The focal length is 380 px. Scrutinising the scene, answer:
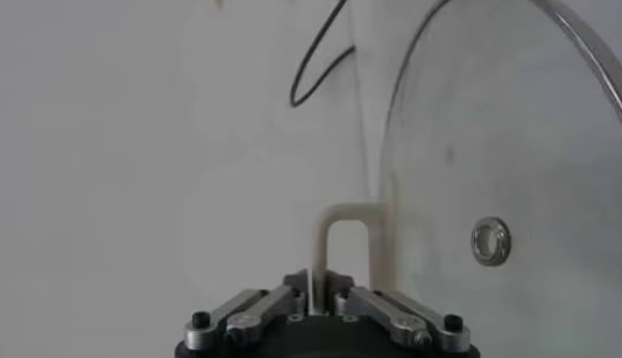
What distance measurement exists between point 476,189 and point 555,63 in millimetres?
105

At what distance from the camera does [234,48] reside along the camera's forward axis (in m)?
0.602

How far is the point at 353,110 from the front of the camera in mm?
610

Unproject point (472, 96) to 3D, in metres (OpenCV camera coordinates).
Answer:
(0.119, -0.061, 0.288)

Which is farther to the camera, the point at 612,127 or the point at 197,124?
the point at 197,124

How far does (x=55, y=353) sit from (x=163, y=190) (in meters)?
0.277

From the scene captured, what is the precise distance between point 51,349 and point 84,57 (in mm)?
430

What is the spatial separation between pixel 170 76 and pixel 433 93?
0.407 metres

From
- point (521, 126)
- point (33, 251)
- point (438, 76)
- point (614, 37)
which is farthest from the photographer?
point (33, 251)

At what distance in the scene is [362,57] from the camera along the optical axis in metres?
0.585

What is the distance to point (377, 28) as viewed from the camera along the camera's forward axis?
0.501 m

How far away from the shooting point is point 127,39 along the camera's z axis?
1.898 feet

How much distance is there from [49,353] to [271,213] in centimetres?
37.5

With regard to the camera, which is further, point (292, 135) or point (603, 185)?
point (292, 135)

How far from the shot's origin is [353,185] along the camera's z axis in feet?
1.953

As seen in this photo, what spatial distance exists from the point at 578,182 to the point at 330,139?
42.5 cm

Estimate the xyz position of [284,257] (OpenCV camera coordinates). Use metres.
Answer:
(-0.040, 0.117, 0.574)

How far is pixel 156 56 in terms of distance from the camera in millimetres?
582

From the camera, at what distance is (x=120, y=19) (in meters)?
0.580

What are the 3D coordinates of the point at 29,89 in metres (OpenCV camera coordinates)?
(-0.421, -0.134, 0.554)

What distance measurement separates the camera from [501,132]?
254 mm

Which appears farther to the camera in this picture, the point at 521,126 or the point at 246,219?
the point at 246,219

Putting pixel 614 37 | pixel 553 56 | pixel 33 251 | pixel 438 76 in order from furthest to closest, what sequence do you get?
pixel 33 251 > pixel 438 76 > pixel 553 56 > pixel 614 37
